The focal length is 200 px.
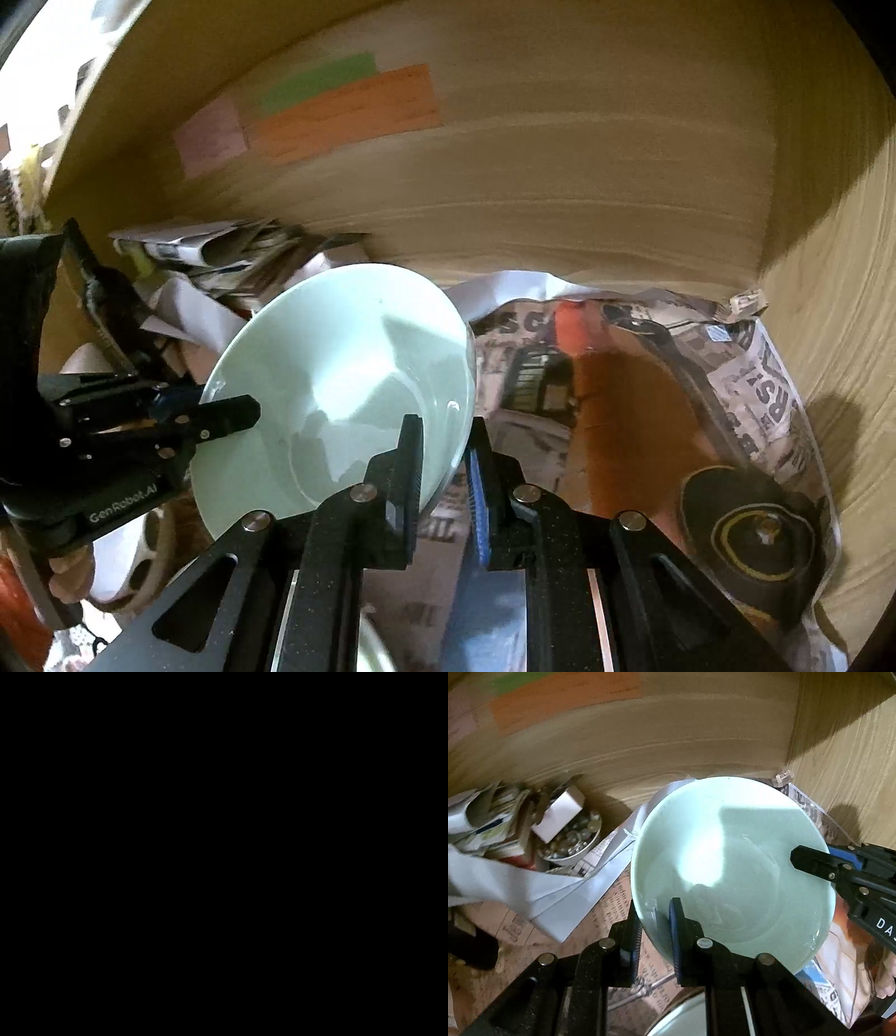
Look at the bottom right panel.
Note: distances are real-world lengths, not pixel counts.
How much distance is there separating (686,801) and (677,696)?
201mm

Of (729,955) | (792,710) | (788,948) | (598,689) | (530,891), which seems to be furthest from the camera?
(792,710)

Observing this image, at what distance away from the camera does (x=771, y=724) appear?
0.940 feet

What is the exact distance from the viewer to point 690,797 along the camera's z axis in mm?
135

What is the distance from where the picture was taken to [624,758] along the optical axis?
0.884 ft

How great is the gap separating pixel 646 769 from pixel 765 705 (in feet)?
0.807

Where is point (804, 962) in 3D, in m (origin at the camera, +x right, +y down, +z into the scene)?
(0.089, 0.071, 0.097)

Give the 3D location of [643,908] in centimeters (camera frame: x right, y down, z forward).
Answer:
(-1.5, 2.9, 10.2)

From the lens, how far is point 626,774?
0.953 ft

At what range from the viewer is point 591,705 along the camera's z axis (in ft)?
0.629

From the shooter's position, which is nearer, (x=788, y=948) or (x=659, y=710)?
(x=788, y=948)

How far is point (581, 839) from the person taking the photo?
0.247 metres

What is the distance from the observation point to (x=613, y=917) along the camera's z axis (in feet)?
0.744

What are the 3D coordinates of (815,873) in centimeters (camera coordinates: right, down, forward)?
(9.9, 1.3, 11.2)

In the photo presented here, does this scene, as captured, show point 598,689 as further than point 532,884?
No

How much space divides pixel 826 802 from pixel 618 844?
1.285 feet

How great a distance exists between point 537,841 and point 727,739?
0.339 meters

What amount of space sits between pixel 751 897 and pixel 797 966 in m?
0.066

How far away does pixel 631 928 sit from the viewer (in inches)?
3.45

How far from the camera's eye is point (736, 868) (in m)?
0.155

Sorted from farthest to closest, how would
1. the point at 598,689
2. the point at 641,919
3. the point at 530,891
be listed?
the point at 530,891 > the point at 598,689 > the point at 641,919

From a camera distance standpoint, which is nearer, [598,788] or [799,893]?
[799,893]

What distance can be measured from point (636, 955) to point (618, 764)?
0.274 meters
